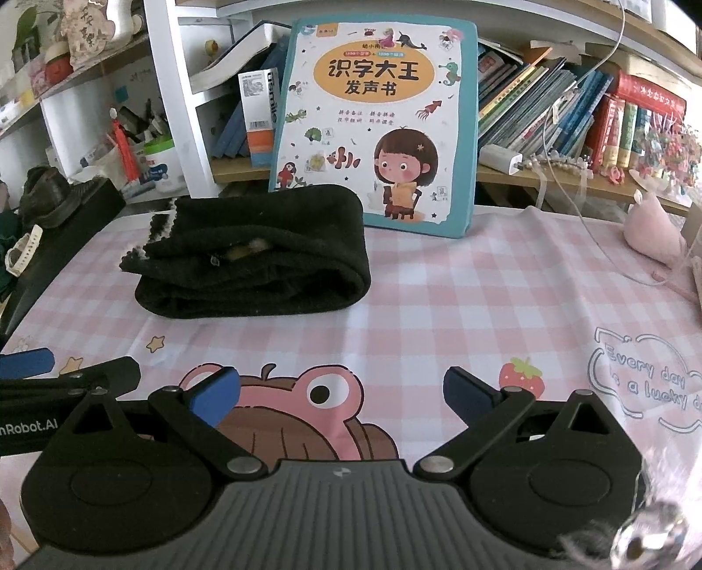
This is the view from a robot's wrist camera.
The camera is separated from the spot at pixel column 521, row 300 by 0.258 metres.
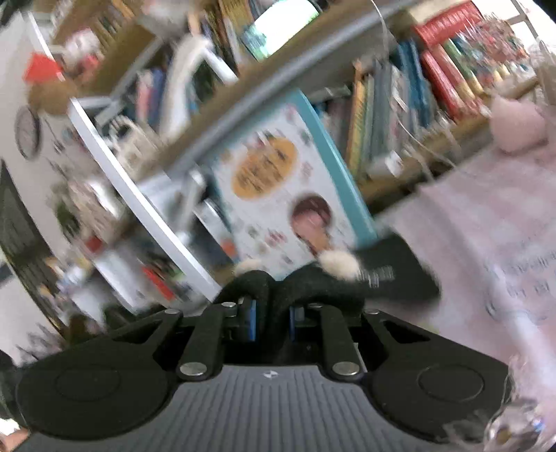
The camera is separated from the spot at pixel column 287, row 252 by 0.405 metres.
